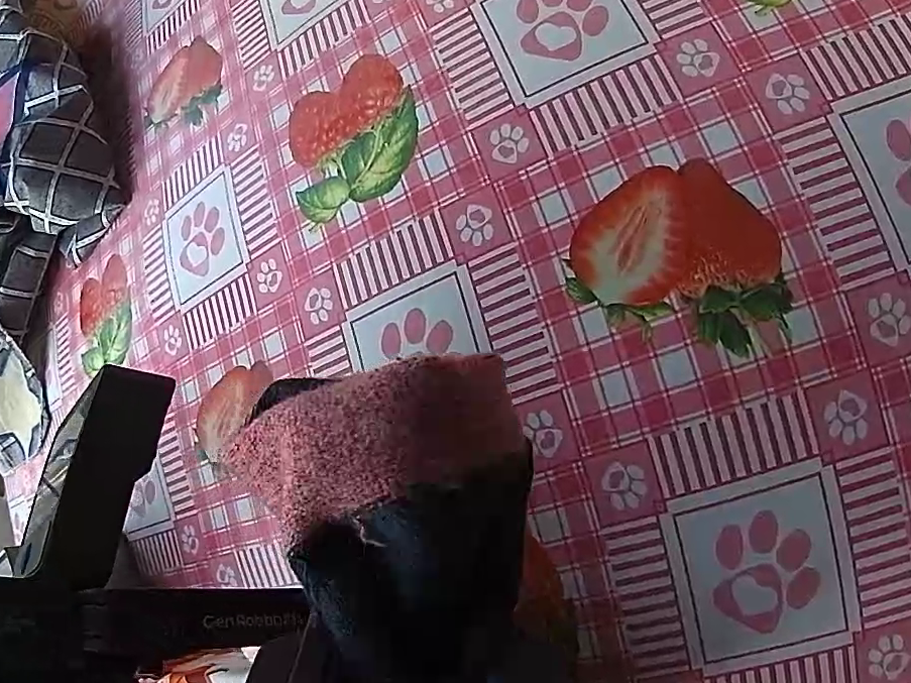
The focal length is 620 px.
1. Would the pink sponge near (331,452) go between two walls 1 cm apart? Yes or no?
No.
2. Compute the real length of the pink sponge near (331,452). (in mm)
46 mm.
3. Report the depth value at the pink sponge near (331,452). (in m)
0.094 m.
